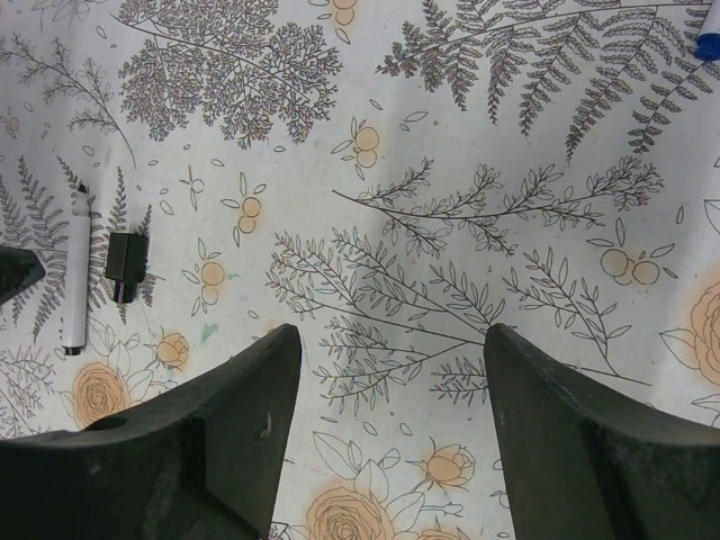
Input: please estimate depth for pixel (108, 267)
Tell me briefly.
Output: Looking through the camera, pixel (108, 267) is about 9.5 in away.
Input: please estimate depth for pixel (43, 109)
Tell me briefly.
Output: Looking through the camera, pixel (43, 109) is about 10.7 in away.
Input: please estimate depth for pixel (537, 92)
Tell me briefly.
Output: Looking through the camera, pixel (537, 92) is about 6.7 in away.
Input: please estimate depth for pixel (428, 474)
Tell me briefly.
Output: Looking through the camera, pixel (428, 474) is about 7.5 in away.
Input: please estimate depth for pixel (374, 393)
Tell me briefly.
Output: Looking through the camera, pixel (374, 393) is about 7.8 in away.
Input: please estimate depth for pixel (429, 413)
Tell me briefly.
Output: Looking through the camera, pixel (429, 413) is about 7.4 in away.
